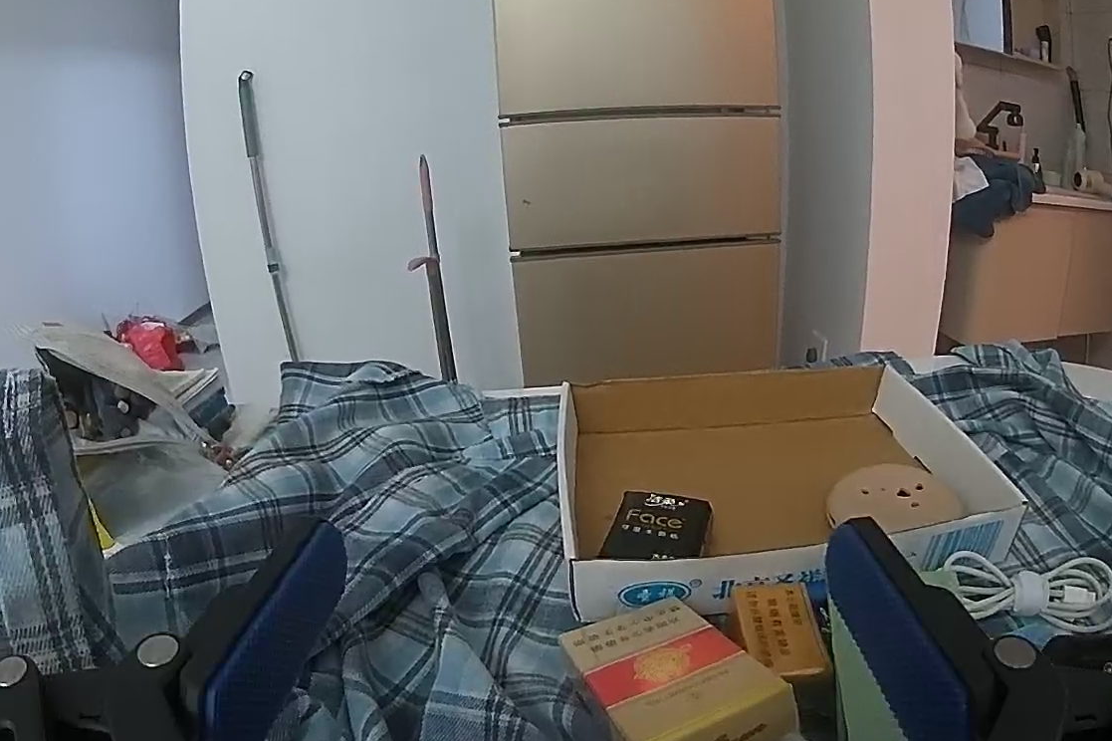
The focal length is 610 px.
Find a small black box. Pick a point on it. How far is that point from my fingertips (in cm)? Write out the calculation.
Where the fingertips would meet: pixel (586, 507), depth ≈ 13.1 cm
Small black box: pixel (656, 527), depth ≈ 29.3 cm
Ahead = object depth - fingertip depth = 29.3 - 13.1 = 16.2 cm
Right of the fingertips ≈ 3.4 cm
Down from the fingertips ≈ 5.4 cm
Total distance = √(ahead² + right² + down²) = √(16.2² + 3.4² + 5.4²) = 17.4 cm
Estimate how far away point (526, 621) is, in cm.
26.5
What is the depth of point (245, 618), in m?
0.07
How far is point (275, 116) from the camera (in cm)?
141.4
